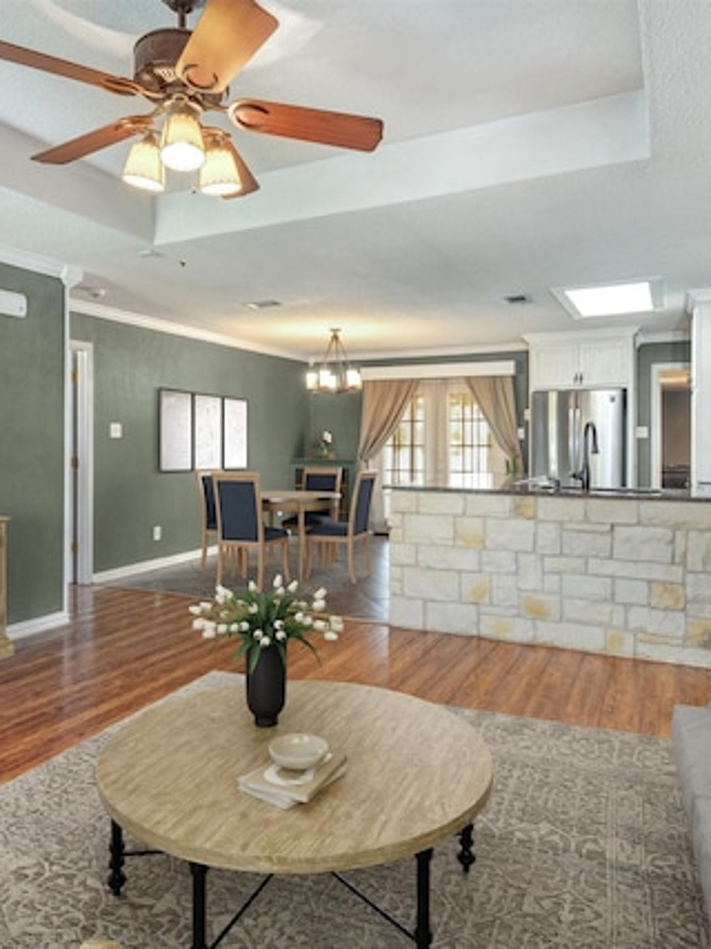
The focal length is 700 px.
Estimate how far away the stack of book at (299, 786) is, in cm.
158.2
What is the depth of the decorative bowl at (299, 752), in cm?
165.6
